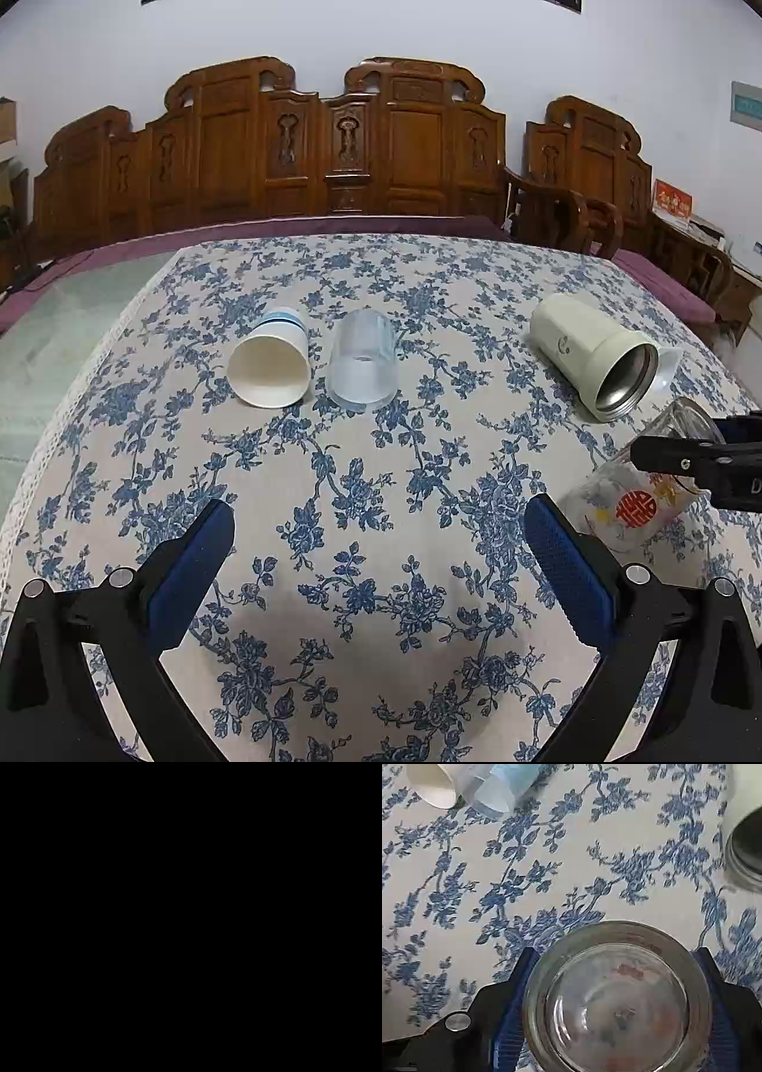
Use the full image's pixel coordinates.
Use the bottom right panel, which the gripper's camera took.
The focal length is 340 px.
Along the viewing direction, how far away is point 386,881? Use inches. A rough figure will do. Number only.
12
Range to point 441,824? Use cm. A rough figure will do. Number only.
33
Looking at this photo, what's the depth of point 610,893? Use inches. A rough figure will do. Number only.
10
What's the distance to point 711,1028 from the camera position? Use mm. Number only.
86
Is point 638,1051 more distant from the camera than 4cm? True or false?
true
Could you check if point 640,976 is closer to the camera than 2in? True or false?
false
